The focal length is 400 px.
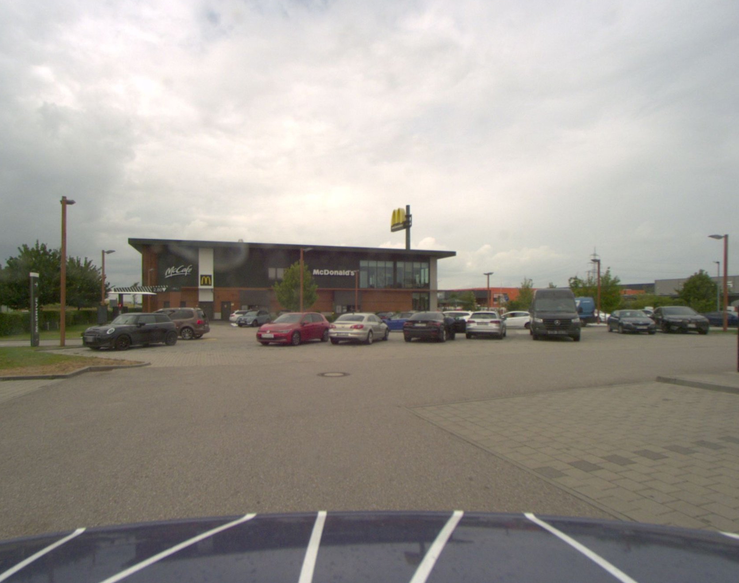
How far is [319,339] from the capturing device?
18.5 metres

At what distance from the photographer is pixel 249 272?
157ft

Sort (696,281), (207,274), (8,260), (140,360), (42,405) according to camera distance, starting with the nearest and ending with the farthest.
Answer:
1. (42,405)
2. (140,360)
3. (8,260)
4. (207,274)
5. (696,281)

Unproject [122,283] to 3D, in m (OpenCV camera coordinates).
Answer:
(-16.39, -0.57, 24.89)

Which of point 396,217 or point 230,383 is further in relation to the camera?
point 396,217

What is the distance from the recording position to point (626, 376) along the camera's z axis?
9117mm

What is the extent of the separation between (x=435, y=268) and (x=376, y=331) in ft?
133

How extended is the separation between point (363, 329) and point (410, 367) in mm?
6153

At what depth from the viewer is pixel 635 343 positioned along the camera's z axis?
61.9 ft

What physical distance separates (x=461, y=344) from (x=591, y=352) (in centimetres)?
479

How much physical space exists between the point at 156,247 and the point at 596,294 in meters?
45.9

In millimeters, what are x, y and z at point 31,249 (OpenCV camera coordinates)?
(-25307, -3215, 27464)

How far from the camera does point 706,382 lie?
306 inches

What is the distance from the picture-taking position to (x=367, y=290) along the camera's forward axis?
53663 mm

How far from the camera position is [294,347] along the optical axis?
1659 cm

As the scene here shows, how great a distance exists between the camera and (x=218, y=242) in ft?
147

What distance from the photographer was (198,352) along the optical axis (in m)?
14.8

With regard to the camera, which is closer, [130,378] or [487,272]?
[130,378]

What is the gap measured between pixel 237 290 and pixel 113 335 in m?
34.1

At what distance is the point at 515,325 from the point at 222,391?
29.7 m

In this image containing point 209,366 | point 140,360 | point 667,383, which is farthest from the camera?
point 140,360

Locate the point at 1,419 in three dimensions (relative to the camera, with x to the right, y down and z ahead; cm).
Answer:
(-572, 198, 554)

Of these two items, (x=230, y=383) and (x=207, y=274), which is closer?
(x=230, y=383)
